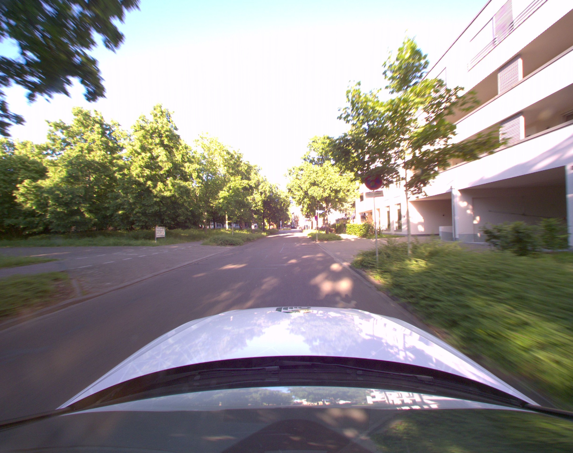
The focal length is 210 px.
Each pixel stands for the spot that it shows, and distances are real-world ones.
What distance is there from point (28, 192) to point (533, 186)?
133 ft

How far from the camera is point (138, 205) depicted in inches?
690

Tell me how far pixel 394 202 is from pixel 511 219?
1040cm

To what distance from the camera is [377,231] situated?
73.2 ft

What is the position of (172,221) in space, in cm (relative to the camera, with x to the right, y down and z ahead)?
(-1125, -38, 2043)

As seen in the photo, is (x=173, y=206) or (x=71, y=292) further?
(x=173, y=206)

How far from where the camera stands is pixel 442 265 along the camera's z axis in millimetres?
4294

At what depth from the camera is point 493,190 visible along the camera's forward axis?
14.9m

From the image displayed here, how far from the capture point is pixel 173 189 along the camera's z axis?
1899 cm

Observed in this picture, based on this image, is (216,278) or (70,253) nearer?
(216,278)

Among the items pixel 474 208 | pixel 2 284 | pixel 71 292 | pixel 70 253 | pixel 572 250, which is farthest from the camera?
pixel 474 208

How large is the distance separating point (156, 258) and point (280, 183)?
123 ft

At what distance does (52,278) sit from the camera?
18.7 ft

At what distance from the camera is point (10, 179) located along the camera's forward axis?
20.7 meters

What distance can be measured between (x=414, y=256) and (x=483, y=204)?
1425 cm

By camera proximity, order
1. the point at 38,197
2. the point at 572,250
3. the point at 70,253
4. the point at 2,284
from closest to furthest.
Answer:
the point at 2,284 → the point at 572,250 → the point at 70,253 → the point at 38,197

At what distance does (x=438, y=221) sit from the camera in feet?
70.0

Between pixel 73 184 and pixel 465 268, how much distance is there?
2975 centimetres

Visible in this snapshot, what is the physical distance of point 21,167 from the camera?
71.1 ft

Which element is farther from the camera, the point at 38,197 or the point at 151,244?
the point at 38,197

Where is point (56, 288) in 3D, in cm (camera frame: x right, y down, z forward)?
(-538, 143, 492)

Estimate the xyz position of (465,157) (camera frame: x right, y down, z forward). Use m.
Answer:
(5.13, -1.96, 6.29)

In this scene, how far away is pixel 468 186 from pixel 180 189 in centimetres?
2197
